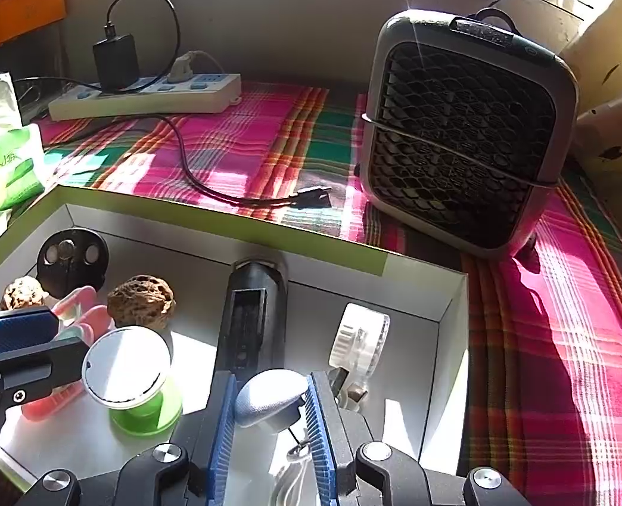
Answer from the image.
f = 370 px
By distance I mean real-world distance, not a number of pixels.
Query: Distance between pixel (x=195, y=62) and pixel (x=26, y=419) please
No need to be exact.
Result: Around 42 cm.
Query: Does the camera see pixel (x=196, y=125) at a greater distance than pixel (x=64, y=216)? True or false?
Result: true
Query: which of pixel (x=377, y=209) and pixel (x=195, y=62) does the camera see from farther away
Result: Pixel (x=195, y=62), by depth.
Query: Depth to pixel (x=370, y=179), please. No need to be exact.
Result: Around 22 cm.
Query: the depth at pixel (x=529, y=70)? No need to be exact.
Result: Close to 14 cm.
Query: Estimate, in the real 3D scene, the distance from pixel (x=370, y=179) to pixel (x=196, y=125). No need to be exact.
Result: It comes to 20 cm.
Query: How far from pixel (x=529, y=70) is pixel (x=64, y=216)? No need to be exact.
Result: Somewhere around 28 cm.
Query: What's the depth of pixel (x=26, y=419) in this frame? No need to be exact.
Result: Estimated at 11 cm.
